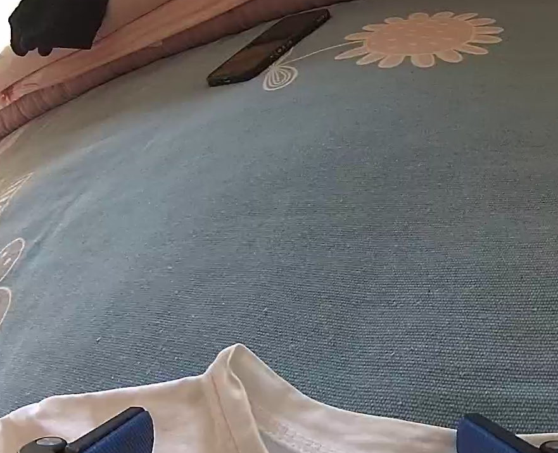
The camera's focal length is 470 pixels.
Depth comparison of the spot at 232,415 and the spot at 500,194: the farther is the spot at 500,194.
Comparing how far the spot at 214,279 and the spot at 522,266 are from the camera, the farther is the spot at 214,279.
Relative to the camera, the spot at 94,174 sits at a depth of 43.3 centimetres.
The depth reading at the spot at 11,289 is 34.6 centimetres.
